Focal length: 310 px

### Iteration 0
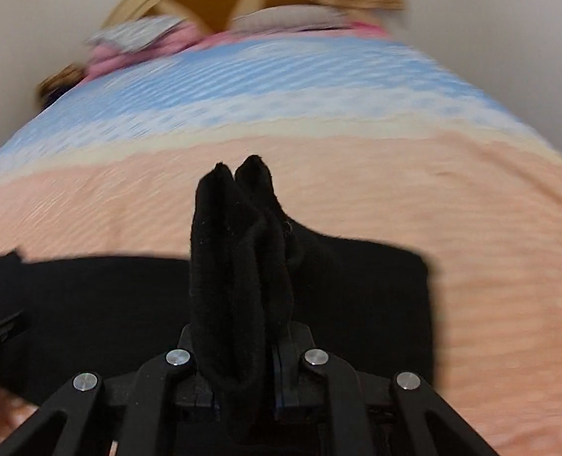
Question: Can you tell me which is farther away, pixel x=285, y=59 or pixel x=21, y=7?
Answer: Pixel x=21, y=7


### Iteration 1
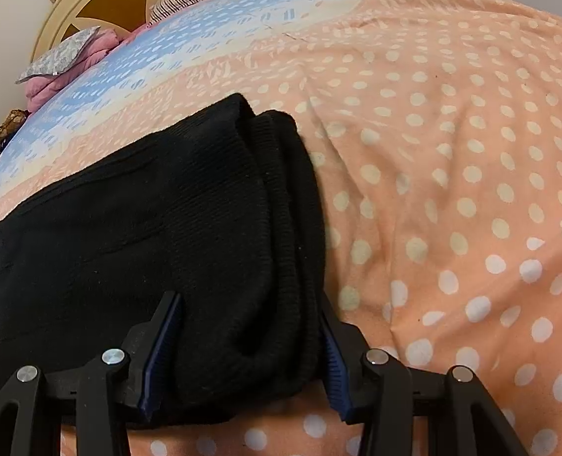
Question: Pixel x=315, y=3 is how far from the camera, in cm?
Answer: About 40.4 cm

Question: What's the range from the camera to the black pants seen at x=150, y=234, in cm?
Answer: About 12.0 cm

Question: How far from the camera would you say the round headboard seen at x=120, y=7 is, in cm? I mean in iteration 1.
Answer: About 121.8 cm

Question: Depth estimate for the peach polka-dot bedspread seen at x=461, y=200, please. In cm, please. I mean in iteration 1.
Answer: About 11.6 cm

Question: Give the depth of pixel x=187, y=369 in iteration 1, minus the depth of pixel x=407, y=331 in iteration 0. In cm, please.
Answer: -10.6 cm

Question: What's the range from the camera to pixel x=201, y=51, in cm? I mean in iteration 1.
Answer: About 41.8 cm

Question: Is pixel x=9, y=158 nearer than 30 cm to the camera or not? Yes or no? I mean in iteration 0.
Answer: No

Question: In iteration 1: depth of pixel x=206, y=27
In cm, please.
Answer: About 56.3 cm

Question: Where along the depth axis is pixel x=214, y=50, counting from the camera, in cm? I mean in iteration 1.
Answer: About 39.6 cm

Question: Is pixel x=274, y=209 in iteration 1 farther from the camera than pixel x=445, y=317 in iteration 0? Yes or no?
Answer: No

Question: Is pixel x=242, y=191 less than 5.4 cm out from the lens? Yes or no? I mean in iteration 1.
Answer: No

